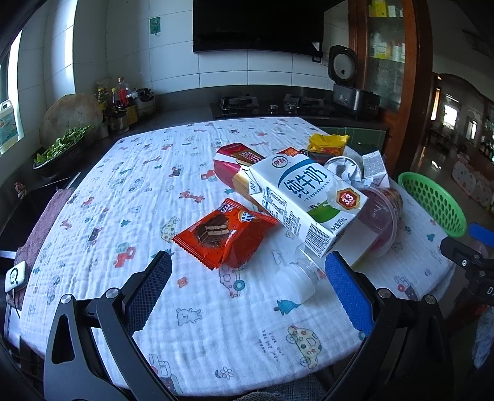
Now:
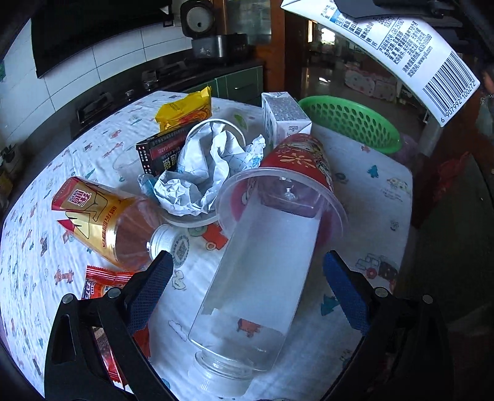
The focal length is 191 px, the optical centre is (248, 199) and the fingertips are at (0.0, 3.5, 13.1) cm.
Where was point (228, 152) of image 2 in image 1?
[353, 178]
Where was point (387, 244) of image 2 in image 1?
[418, 279]
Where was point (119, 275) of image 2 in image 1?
[254, 212]
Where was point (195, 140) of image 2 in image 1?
[334, 164]
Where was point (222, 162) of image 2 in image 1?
[348, 181]
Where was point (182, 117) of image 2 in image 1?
[326, 148]
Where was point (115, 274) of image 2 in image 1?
[250, 211]
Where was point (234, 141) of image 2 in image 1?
[358, 173]
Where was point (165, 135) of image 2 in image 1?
[311, 153]
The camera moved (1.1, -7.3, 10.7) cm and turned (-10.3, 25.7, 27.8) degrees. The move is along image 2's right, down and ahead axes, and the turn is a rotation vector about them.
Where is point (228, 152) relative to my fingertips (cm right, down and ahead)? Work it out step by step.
In image 1: (353, 178)
Lens distortion: too large to triangulate
Depth by eye ≈ 14.5 cm
Right of the camera = (x − centre x) × depth ÷ focal length = (228 − 248) × 14.5 ÷ 191 = -1.5 cm
Down from the camera = (y − centre y) × depth ÷ focal length = (152 − 199) × 14.5 ÷ 191 = -3.6 cm
From the fingertips = (right, down, depth) − fingertips = (-1.5, -3.6, 14.5) − (0.0, 3.5, 13.1) = (-1.5, -7.1, 1.4) cm
Would closing now pinch that exact spot? no
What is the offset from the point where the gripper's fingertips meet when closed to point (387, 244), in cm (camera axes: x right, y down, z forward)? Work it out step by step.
In image 1: (418, 279)
Lens distortion: too large to triangulate
Depth by eye ≈ 15.3 cm
Right of the camera ≈ 14.3 cm
Down from the camera ≈ 4.6 cm
From the fingertips = (right, down, depth) − fingertips = (14.3, 4.6, 15.3) − (0.0, 3.5, 13.1) = (14.3, 1.1, 2.2) cm
Would closing now pinch that exact spot? no
